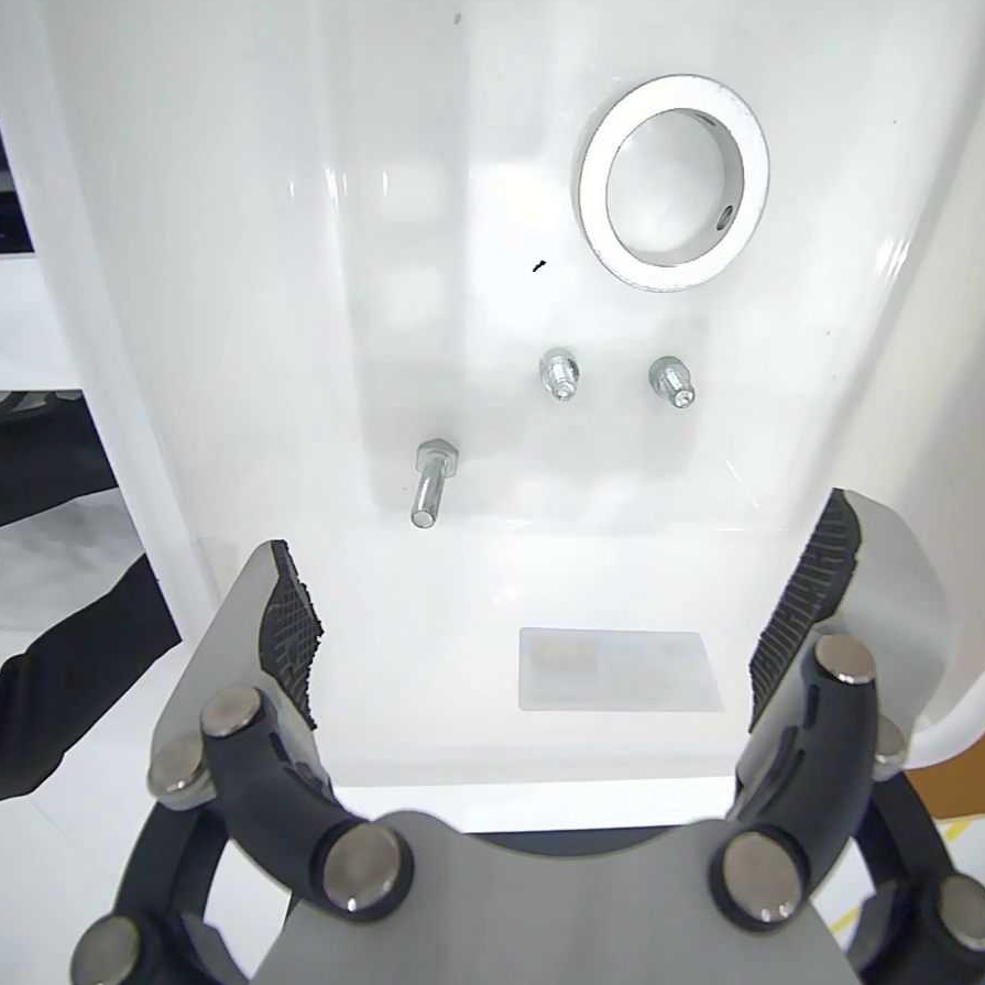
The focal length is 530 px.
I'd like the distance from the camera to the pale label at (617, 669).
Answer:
163 millimeters.
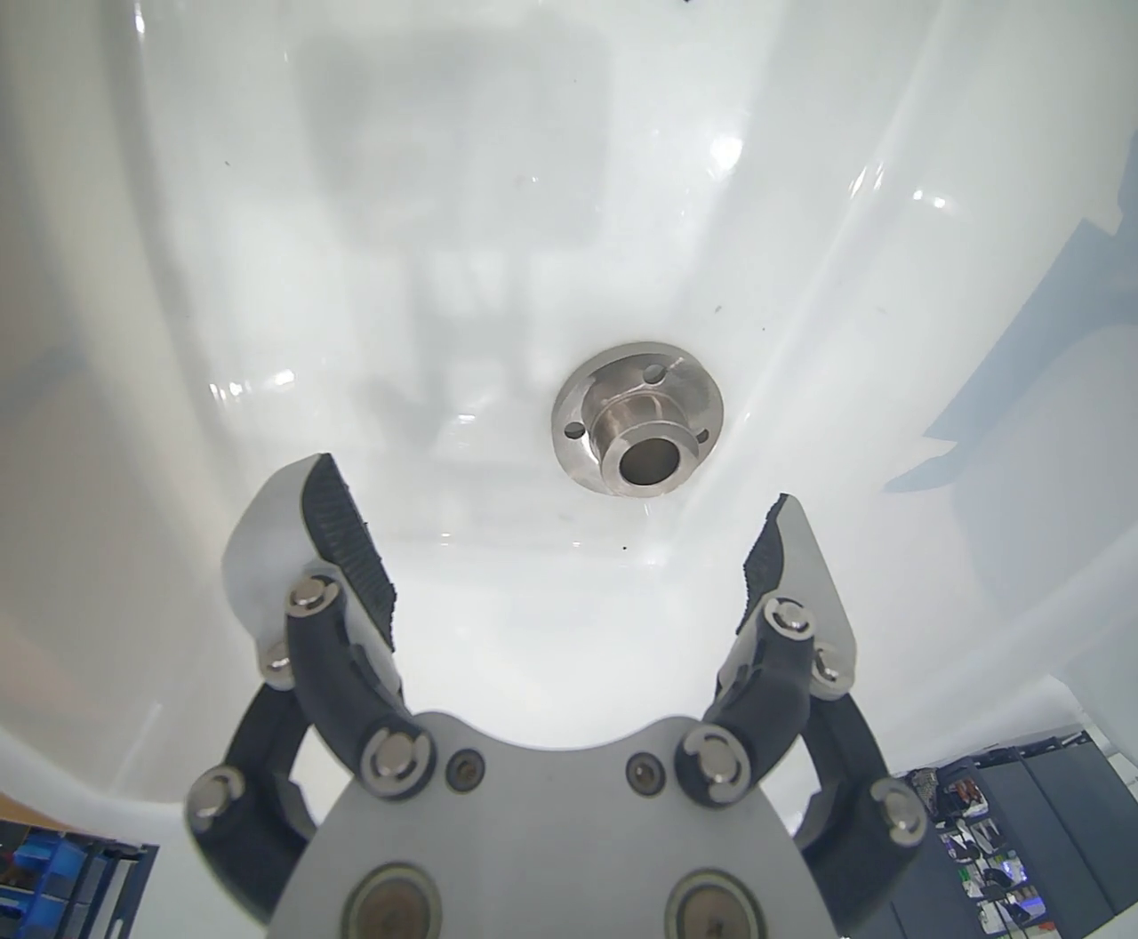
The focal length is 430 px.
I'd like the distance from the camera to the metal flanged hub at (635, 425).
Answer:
123 millimeters.
